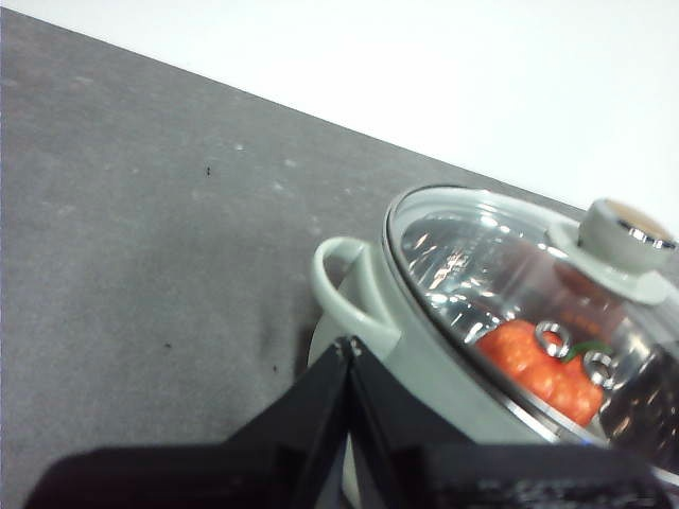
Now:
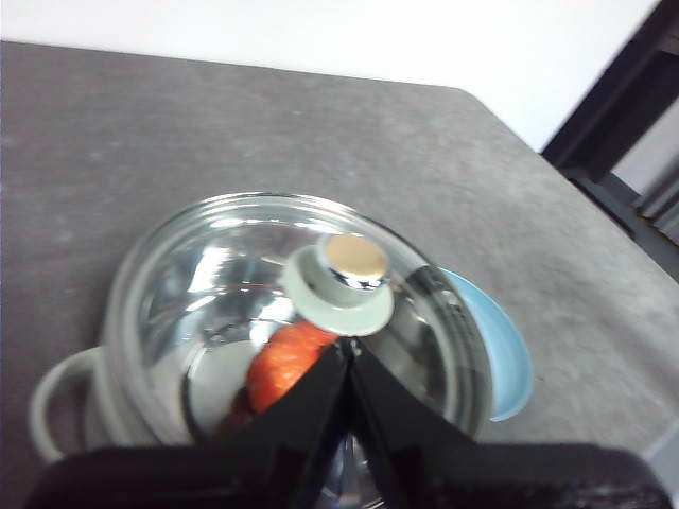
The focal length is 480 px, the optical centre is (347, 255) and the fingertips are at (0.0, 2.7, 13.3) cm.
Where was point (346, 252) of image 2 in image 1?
[629, 215]
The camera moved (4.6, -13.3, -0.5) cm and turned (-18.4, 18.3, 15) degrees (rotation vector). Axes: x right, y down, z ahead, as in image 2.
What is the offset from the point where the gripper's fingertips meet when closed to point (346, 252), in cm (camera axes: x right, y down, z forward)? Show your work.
In image 1: (629, 215)
Lens distortion: small
Corrected for the turn = (629, 215) rotated by (18.4, -18.3, -15) degrees = (429, 12)
Parallax in y = 12 − 252 = -240 px
Pixels from centre = 12 − 255 = -243 px
Depth = (focal length × move down − pixels from centre × move ahead) / parallax = (480 × (-13.3) − (-243) × (-0.5)) / (-240) = (-6384 − 121.5) / (-240) = -6505.5 / (-240) = 27.1 cm
Right of the camera = (x − centre x) × depth / focal length = (346 − 347) × 27.1 / 480 = -0.1 cm
Down from the camera = (y − centre y) × depth / focal length = (252 − 255) × 27.1 / 480 = -0.2 cm
From the fingertips = (right, down, depth) − fingertips = (-0.1, -0.2, 27.1) − (0.0, 2.7, 13.3) = (-0.1, -2.9, 13.8) cm
Between the fingers? no
